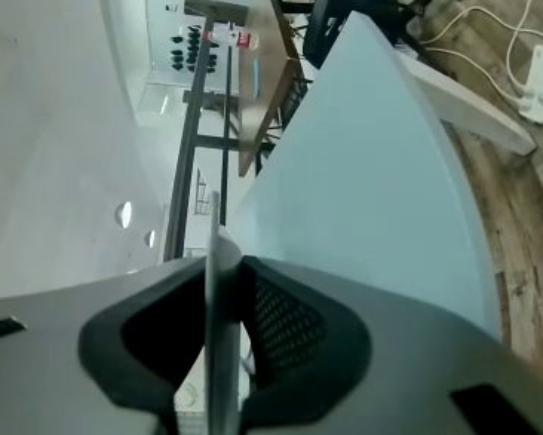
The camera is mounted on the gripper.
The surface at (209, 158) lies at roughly 99.8 in from the camera.
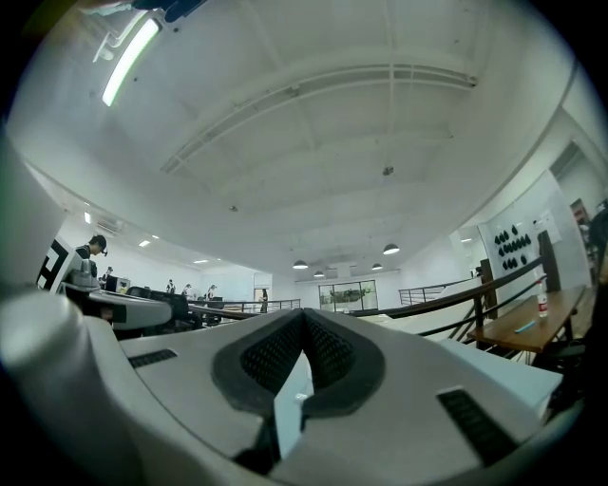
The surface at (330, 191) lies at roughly 129.3 in from the camera.
